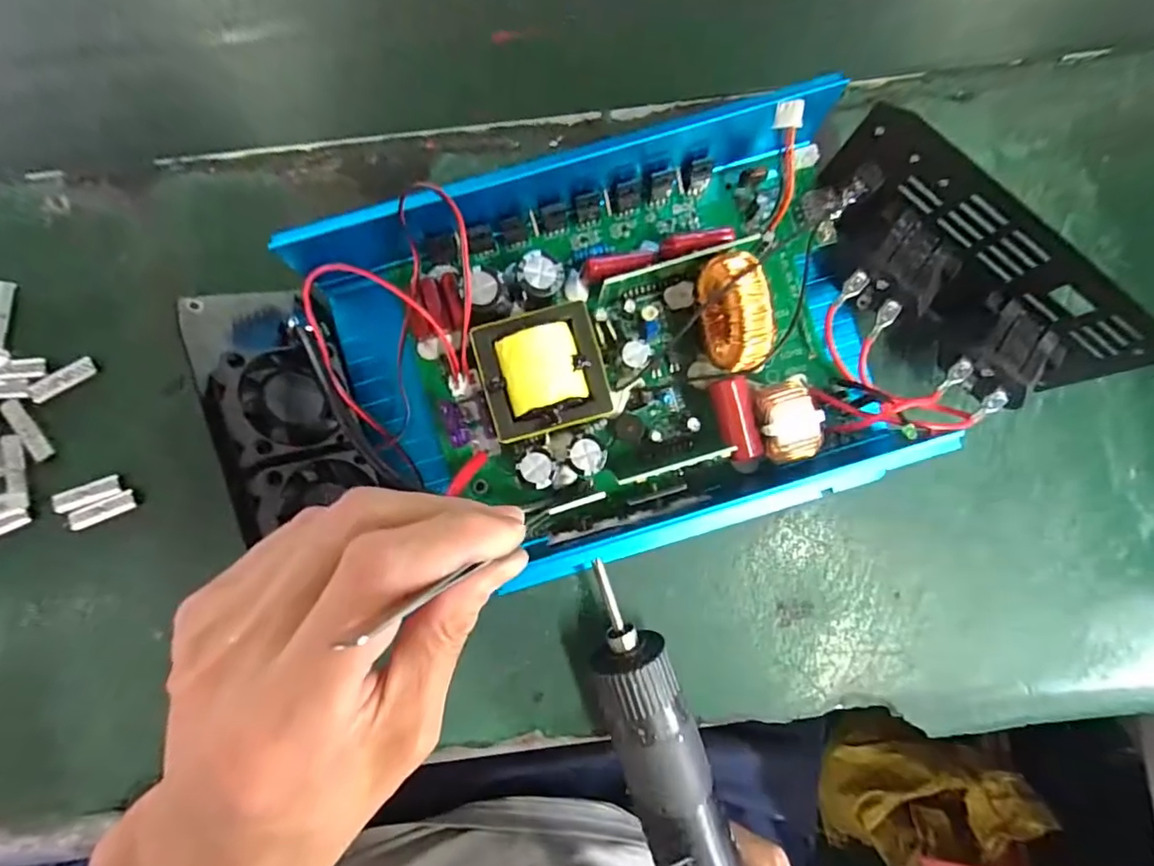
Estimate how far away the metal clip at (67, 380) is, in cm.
24.1
